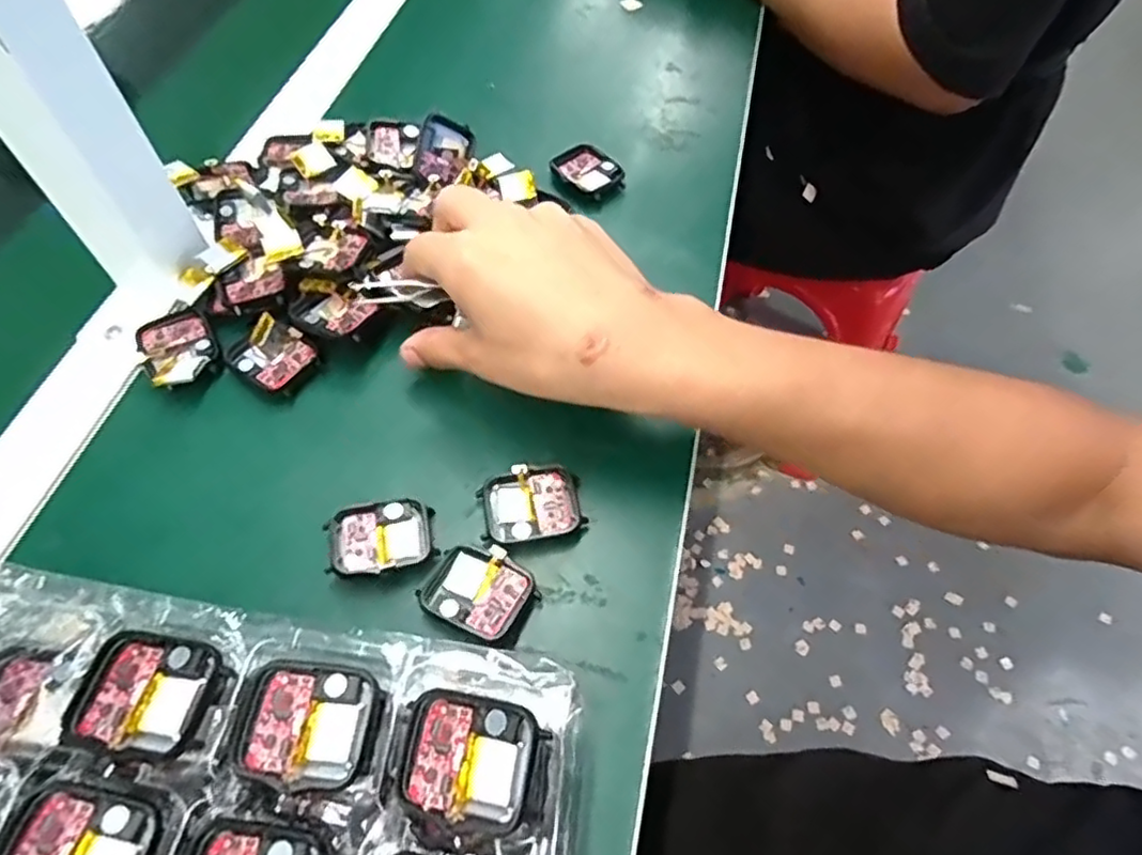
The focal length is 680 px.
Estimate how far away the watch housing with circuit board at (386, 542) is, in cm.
30.7
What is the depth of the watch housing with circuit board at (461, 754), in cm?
21.5
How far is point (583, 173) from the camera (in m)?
0.445
